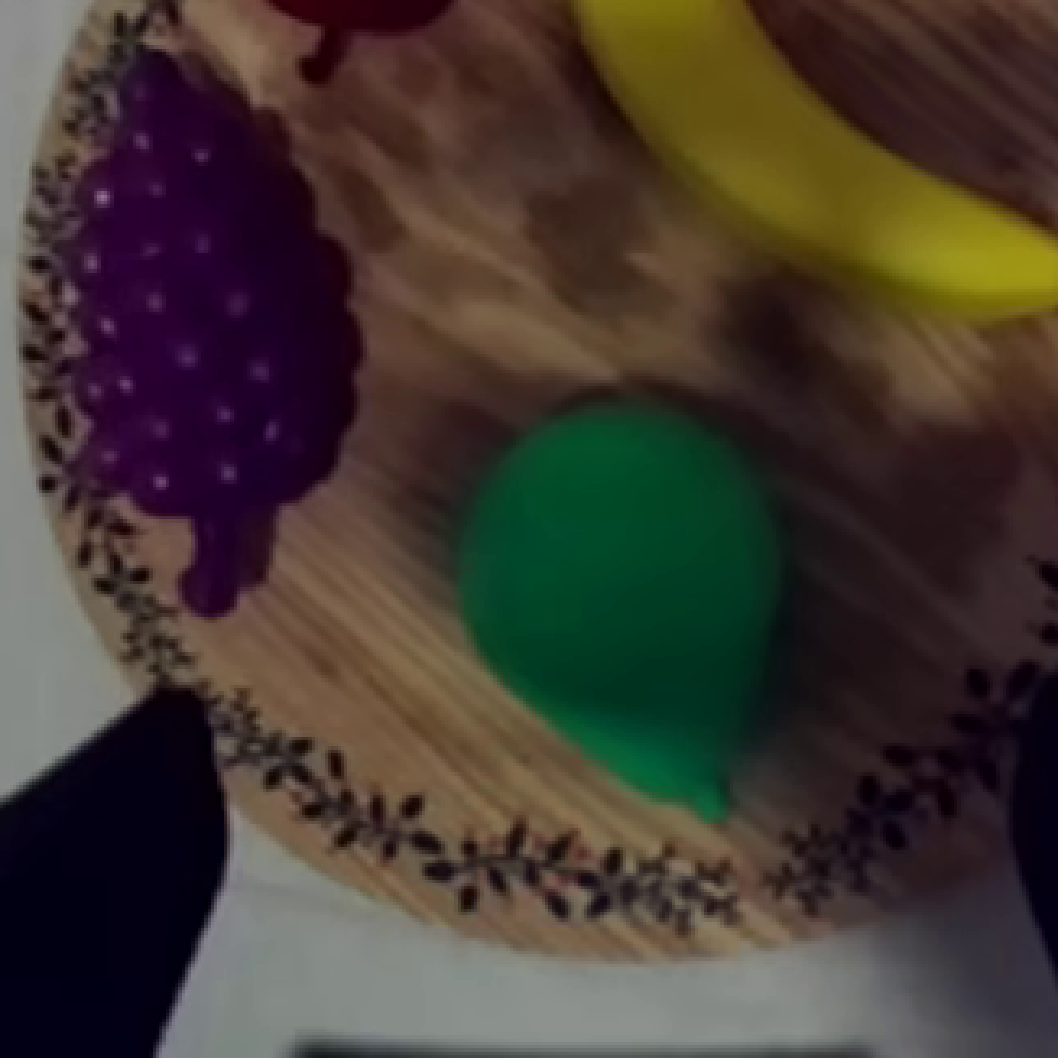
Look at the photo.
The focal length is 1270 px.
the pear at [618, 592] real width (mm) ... 61
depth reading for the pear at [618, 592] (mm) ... 222
